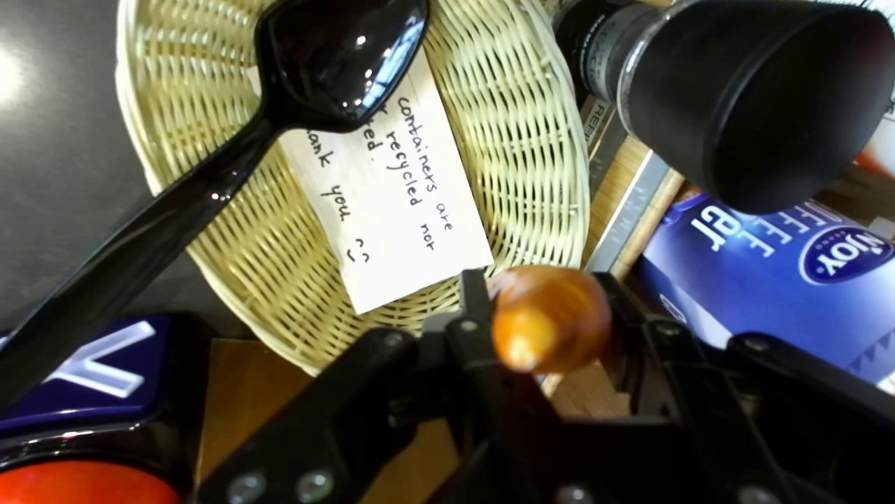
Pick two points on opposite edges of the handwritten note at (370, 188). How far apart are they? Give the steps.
True span ~ 8.0 cm
Edges: (314, 210), (458, 154)
Span in pixels = sqrt((458 - 314)**2 + (210 - 154)**2) = 155 px
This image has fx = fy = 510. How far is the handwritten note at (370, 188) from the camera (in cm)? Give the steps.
Depth = focal length * true span / span in pixels = 510 * 8.0 / 155 = 26.3 cm
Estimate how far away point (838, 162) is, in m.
0.156
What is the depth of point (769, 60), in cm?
13.1
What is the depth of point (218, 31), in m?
0.193
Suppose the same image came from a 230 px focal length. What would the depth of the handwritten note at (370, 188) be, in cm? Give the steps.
Depth = focal length * true span / span in pixels = 230 * 8.0 / 155 = 11.9 cm
